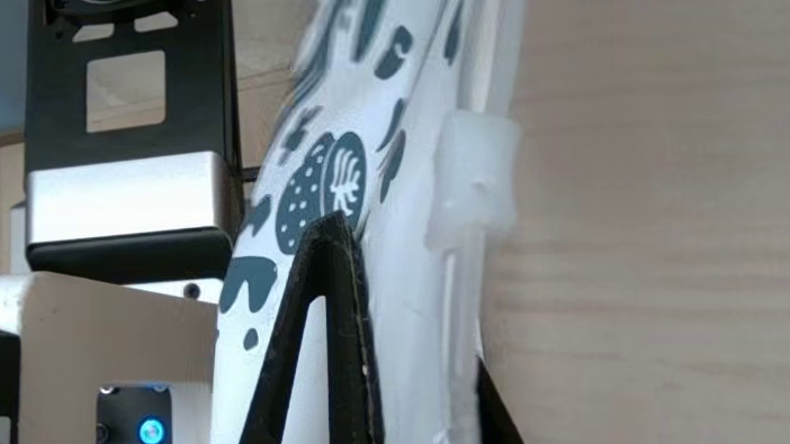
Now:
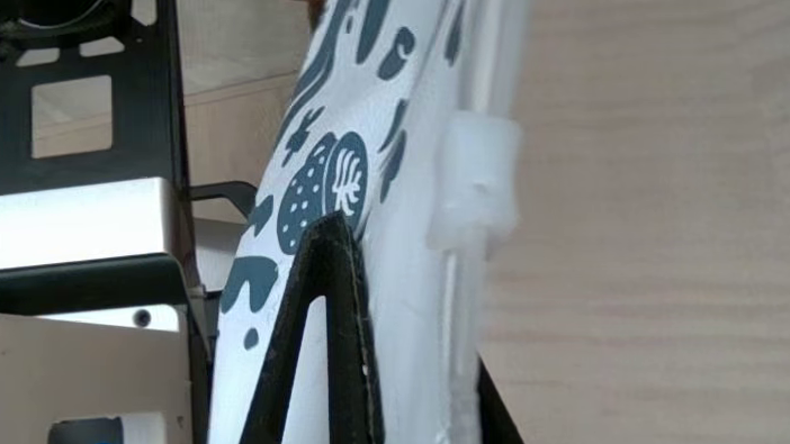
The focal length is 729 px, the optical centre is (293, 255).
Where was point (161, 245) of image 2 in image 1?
[211, 219]
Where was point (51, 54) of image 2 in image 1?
[106, 29]
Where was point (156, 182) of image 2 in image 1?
[208, 156]
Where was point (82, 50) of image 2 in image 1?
[137, 25]
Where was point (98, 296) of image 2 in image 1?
[148, 269]
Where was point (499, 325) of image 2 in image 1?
[555, 295]
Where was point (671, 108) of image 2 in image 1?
[746, 70]
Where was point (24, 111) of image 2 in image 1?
[79, 86]
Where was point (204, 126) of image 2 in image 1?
[256, 110]
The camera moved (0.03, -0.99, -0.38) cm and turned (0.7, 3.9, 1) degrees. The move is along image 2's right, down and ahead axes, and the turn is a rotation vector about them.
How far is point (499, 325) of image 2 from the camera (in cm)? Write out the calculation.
In image 1: (555, 295)
Lens distortion: small
With the camera's turn undone = (555, 295) rotated by (-0.7, -3.9, -1) degrees = (501, 299)
Disparity in y = 299 - 325 = -26 px
Pixels from centre = 299 - 255 = 44 px
Depth = (focal length × move down - pixels from centre × move ahead) / disparity = (729 × (-0.99) - 44 × (-0.38)) / (-26) = (-721.71 - (-16.72)) / (-26) = -704.99 / (-26) = 27.1 cm
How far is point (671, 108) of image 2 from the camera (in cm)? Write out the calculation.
In image 1: (746, 70)
Lens distortion: small
With the camera's turn undone = (746, 70) rotated by (-0.7, -3.9, -1) degrees = (676, 79)
Disparity in y = 79 - 108 = -29 px
Pixels from centre = 79 - 255 = -176 px
Depth = (focal length × move down - pixels from centre × move ahead) / disparity = (729 × (-0.99) - (-176) × (-0.38)) / (-29) = (-721.71 - 66.88) / (-29) = -788.59 / (-29) = 27.2 cm
